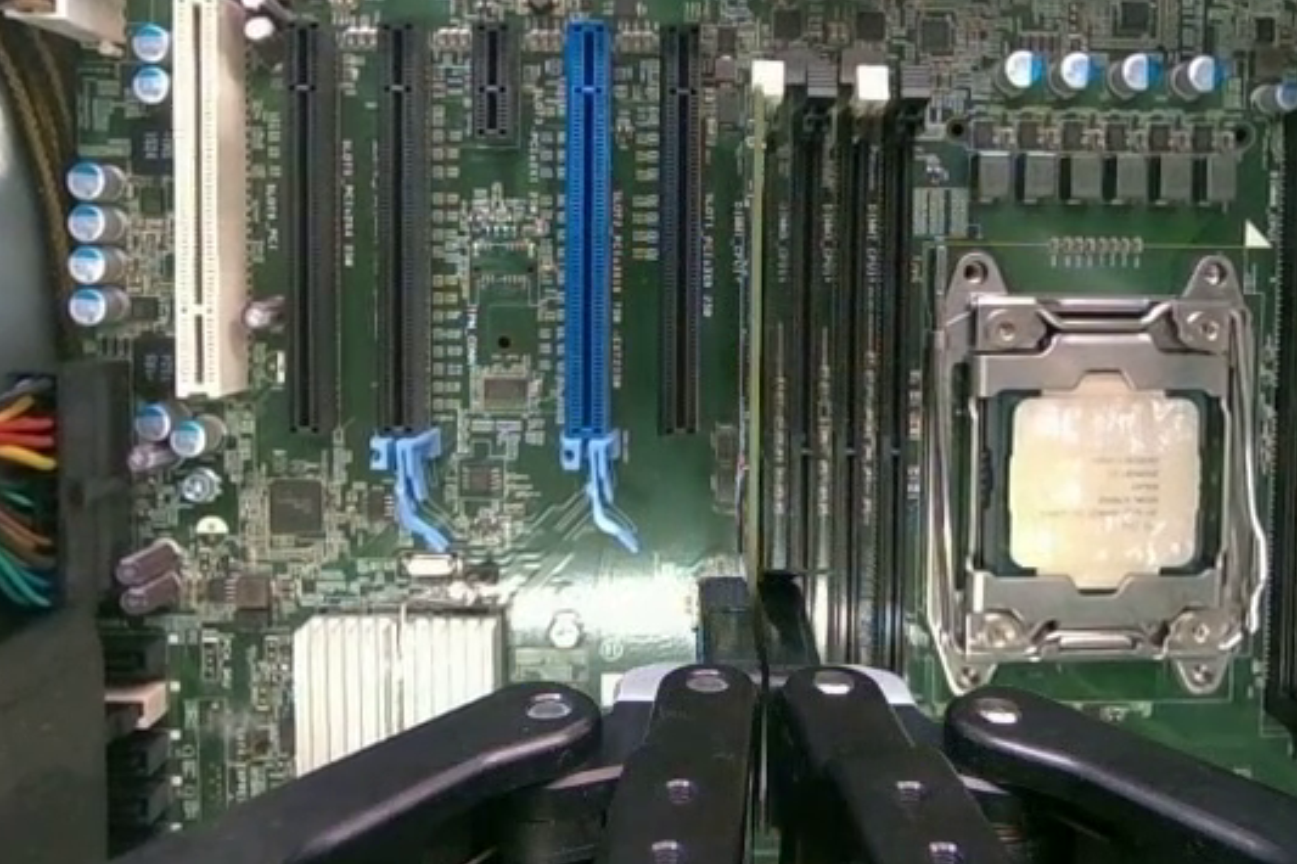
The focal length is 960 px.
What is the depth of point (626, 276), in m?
0.22
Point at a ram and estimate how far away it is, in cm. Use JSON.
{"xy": [755, 344], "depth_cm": 21.3}
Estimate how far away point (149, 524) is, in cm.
21.5
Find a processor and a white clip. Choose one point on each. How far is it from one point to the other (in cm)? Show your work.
Processor: pixel (1108, 483), depth ≈ 21.5 cm
White clip: pixel (775, 81), depth ≈ 20.0 cm
Gap across the image ≈ 11.6 cm
Depth gap = 21.5 − 20.0 = 1.5 cm
Total distance = √(gap across the image² + depth gap²) = √(11.6² + 1.5²) = 11.7 cm
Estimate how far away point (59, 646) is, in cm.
18.2
